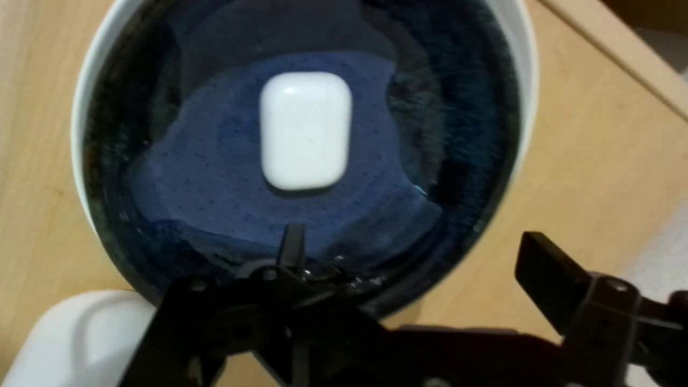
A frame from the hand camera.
Is pixel (74, 196) further away from the camera than pixel (135, 27)? (yes/no)
Answer:
Yes.
Tell me the distance from the viewpoint to pixel (411, 329).
Answer:
0.098m.
Which one is more distant from the lens: pixel (533, 80) or pixel (147, 191)?
Answer:
Pixel (533, 80).
Is distance camera to pixel (272, 74) smaller than 0.45m? (yes/no)
Answer:
Yes.
I'm wondering how far pixel (272, 74) is from pixel (533, 80).
Answer:
0.152m.
Distance of pixel (402, 282) from the lens?
Answer:
0.252m.
